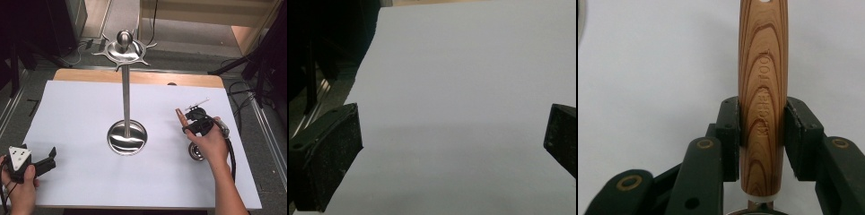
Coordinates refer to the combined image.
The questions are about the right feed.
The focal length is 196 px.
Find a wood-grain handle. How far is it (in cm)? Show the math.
Location: (763, 90)
Endpoints: (739, 104), (785, 104)
Size in pixels = 785 - 739 = 46 px
Real size ~ 2.2 cm
Depth = focal length * real size / size in pixels = 196 * 2.2 / 46 = 9.4 cm
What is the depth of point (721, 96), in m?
0.140
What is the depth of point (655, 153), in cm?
13.5
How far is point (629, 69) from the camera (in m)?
0.140
